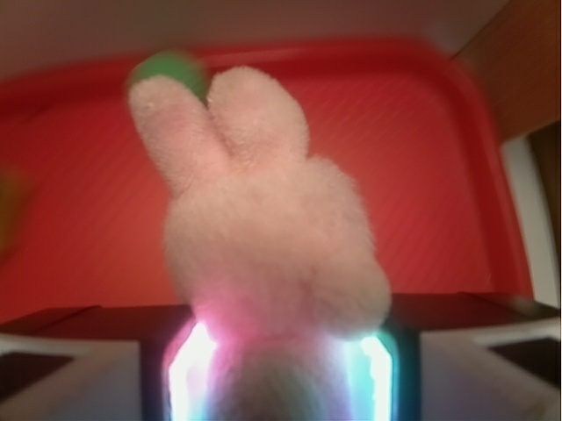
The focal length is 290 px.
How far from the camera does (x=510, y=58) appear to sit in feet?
0.529

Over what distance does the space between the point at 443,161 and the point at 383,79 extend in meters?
0.070

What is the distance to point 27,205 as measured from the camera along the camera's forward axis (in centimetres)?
17.1

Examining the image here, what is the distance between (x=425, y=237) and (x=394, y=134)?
0.071 m

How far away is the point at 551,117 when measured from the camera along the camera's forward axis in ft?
0.479

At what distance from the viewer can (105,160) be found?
17.8 cm

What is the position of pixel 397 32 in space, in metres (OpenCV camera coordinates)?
(0.084, -0.117, 0.177)

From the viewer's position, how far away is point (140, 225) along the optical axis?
17.3 centimetres

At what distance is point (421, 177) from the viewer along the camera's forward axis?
0.620 feet

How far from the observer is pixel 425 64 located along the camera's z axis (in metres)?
0.188

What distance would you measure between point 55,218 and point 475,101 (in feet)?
0.925

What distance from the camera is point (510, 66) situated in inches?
6.43

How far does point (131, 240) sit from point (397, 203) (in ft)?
0.550

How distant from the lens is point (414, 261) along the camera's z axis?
7.09 inches

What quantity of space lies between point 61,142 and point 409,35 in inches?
9.33

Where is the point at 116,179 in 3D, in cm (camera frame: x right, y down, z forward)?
(-9.3, -2.2, 17.6)

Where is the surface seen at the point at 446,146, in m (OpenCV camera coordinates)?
(0.124, -0.048, 0.194)

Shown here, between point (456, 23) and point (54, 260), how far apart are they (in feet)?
0.954
